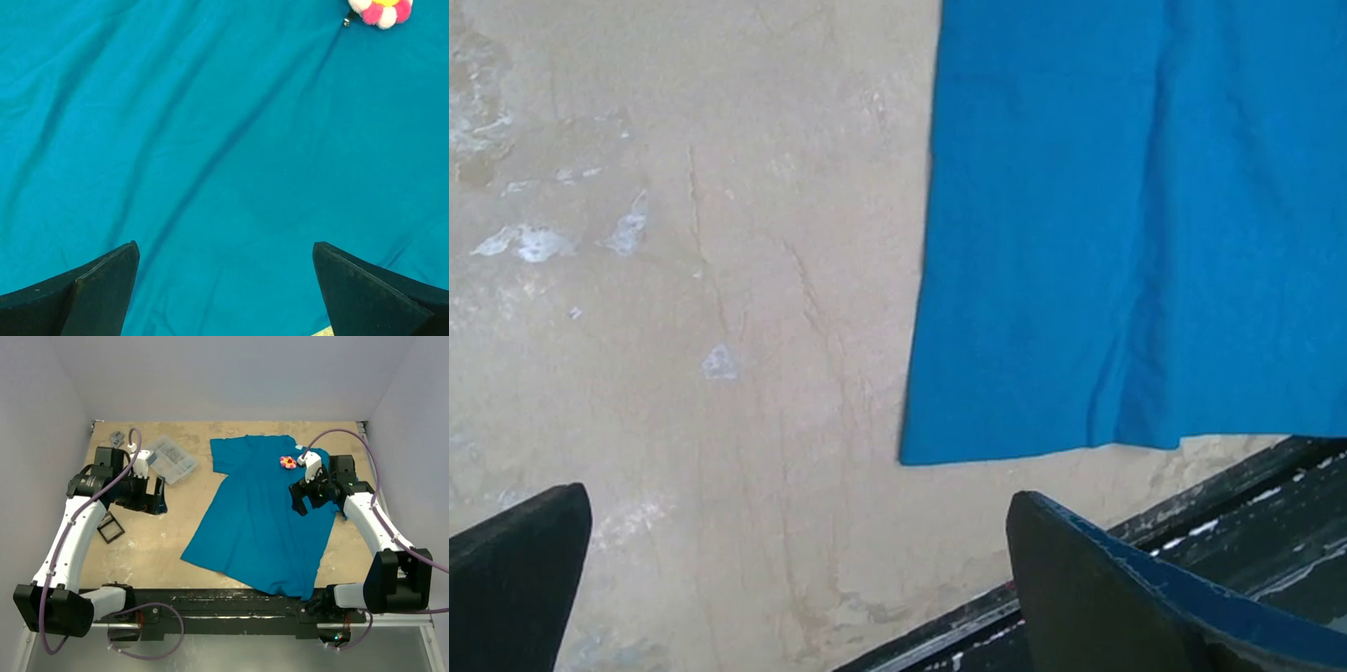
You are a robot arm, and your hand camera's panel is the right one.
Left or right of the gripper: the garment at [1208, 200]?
Right for the garment at [1208, 200].
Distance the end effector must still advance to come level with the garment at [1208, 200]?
Around 9.2in forward.
